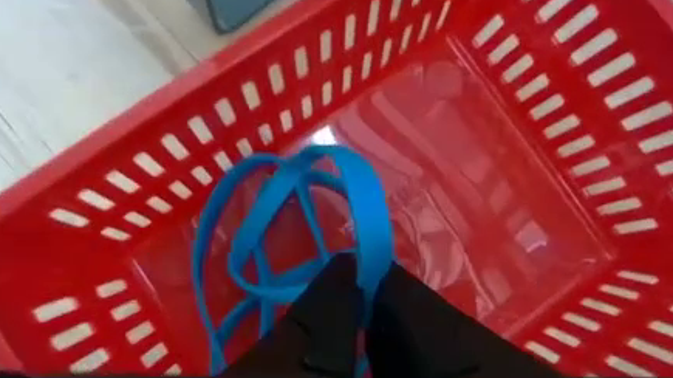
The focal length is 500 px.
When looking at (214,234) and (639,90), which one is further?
(214,234)

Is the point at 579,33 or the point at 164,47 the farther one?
the point at 164,47

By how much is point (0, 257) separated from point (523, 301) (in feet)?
0.45

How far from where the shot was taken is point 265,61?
0.10 metres

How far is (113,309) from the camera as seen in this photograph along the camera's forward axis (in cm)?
12.8

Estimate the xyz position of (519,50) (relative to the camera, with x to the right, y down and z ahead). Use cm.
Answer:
(5.2, -4.0, 14.6)

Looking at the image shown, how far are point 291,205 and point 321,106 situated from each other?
0.03 meters

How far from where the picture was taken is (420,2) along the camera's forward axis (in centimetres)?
13.1

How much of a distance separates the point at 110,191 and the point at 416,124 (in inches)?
3.62

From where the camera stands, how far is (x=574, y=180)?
0.16m

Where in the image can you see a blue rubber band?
(279, 222)

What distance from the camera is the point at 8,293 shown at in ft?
0.32

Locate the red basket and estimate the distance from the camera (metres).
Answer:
(559, 107), 0.147 metres

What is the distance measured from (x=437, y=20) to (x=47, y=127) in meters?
0.12

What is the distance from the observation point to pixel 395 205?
0.15m

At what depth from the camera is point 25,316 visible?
0.10 meters

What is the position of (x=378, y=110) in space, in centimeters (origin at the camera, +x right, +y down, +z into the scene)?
(1.3, -2.4, 15.7)

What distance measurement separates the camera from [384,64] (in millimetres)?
153
